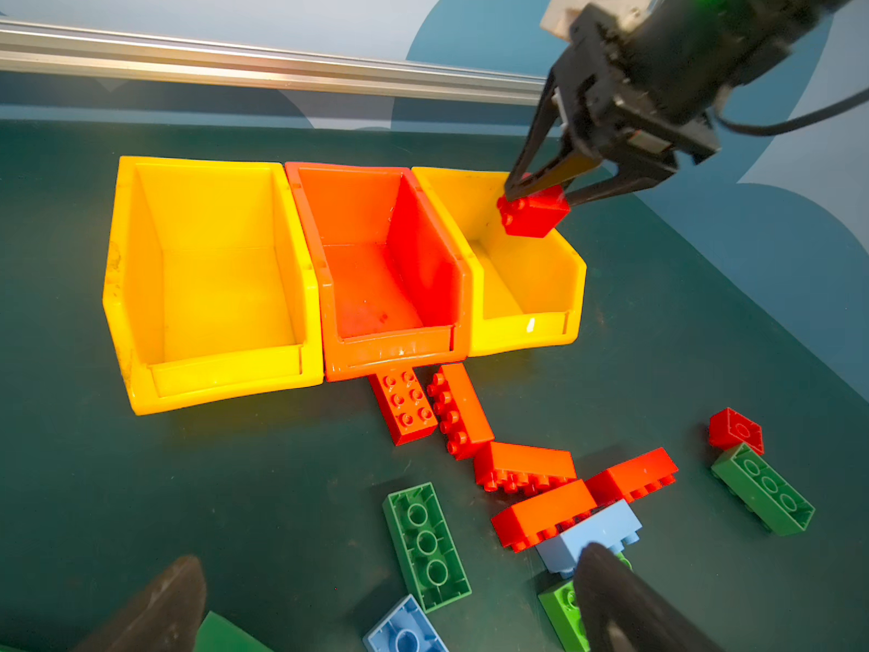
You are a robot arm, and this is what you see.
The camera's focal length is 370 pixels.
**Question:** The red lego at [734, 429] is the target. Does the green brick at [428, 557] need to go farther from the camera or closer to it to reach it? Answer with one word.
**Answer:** Farther.

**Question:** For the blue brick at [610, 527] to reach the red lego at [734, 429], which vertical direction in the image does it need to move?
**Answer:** Up.

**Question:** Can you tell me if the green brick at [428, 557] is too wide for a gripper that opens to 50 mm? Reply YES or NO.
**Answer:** NO.

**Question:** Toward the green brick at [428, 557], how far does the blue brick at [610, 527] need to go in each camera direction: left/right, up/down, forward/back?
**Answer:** Left by 125 mm / down by 8 mm / back by 21 mm.

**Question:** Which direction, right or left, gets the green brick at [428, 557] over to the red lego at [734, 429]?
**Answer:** Right.

